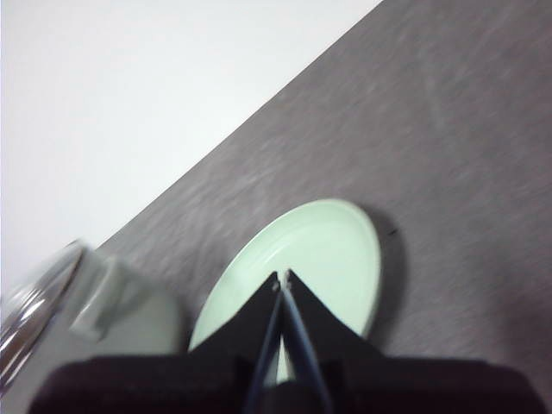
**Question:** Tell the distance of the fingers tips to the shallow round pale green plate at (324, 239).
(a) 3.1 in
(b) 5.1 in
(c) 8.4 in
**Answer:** c

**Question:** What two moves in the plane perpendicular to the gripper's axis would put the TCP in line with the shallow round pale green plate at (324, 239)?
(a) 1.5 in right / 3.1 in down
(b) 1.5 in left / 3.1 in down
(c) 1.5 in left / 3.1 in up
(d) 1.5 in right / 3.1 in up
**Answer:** a

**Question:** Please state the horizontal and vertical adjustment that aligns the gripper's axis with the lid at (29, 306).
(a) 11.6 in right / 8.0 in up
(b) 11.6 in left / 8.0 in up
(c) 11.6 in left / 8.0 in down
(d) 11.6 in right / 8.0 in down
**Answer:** c

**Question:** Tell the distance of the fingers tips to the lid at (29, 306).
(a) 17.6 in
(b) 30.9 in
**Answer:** a

